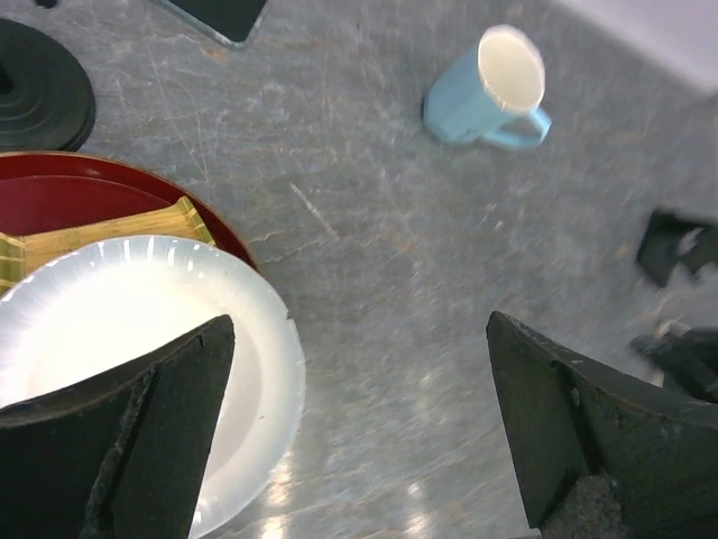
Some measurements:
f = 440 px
need distance the red plate at (67, 197) to pixel (559, 107)
I need it in inches. Leave out the unit.
=> 23
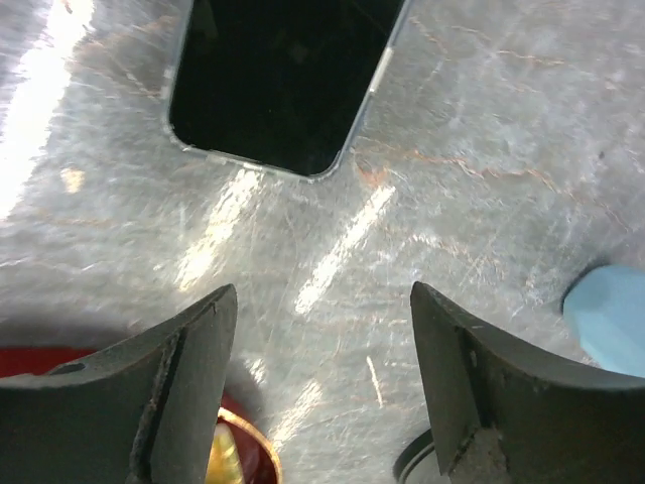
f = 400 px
need distance pixel (52, 245) to the phone at (283, 82)
I need it in inches. Leave out the unit.
=> 4
